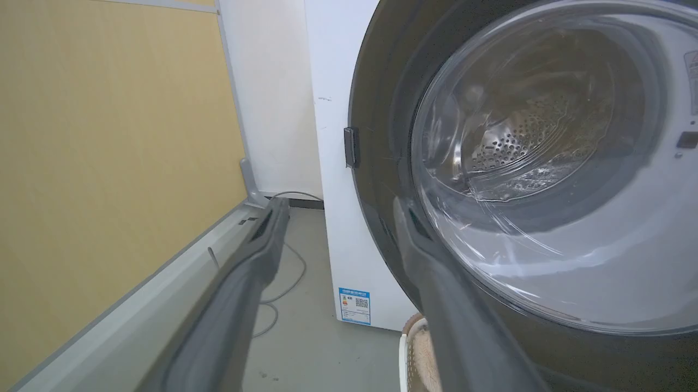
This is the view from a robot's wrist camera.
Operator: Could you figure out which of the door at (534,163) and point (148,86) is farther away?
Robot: Point (148,86)
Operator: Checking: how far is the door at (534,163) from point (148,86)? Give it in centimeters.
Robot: ~89.4 centimeters
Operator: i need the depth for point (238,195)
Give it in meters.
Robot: ~1.092 meters
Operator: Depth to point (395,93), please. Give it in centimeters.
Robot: ~34.9 centimeters
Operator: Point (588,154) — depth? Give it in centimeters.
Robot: ~37.7 centimeters
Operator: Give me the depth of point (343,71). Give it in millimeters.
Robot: ~372 millimeters
